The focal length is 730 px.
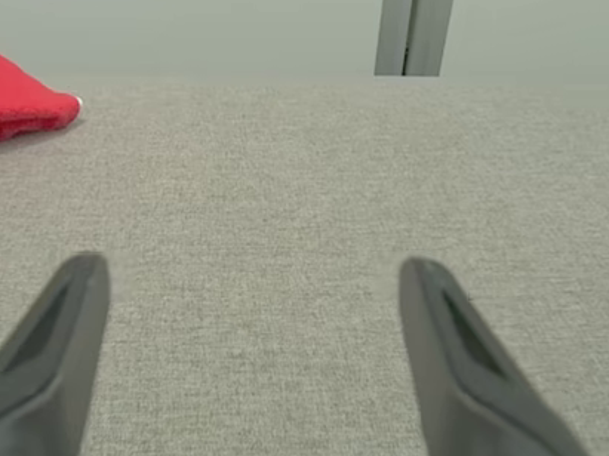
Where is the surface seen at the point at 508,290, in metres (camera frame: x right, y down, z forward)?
(0.080, 0.025, 0.295)

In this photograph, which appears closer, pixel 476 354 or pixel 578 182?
pixel 476 354

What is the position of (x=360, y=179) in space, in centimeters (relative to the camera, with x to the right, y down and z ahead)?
(2.7, -2.4, 36.0)

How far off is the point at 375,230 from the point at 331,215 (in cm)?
2.2

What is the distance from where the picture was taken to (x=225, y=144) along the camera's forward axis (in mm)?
385

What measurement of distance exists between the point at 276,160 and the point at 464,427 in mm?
297

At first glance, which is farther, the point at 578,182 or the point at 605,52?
the point at 605,52

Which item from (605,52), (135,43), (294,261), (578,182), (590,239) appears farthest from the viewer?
(605,52)

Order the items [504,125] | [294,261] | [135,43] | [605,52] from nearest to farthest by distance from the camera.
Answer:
[294,261]
[504,125]
[135,43]
[605,52]

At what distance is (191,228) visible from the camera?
1.036 feet

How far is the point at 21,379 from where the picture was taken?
0.257ft

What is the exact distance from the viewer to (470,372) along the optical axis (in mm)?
85

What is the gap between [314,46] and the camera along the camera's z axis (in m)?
0.802

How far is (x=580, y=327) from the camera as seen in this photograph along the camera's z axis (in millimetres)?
280

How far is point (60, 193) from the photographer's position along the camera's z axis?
0.334 m

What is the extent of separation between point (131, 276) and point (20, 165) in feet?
0.383

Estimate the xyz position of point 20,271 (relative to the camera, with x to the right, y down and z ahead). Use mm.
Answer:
(-116, 18, 285)

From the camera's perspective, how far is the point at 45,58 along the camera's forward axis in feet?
2.522

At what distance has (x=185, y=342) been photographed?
0.259 meters

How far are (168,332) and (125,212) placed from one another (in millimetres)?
82

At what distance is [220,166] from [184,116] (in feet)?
0.224

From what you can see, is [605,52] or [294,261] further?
[605,52]

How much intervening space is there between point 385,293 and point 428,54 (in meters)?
0.590
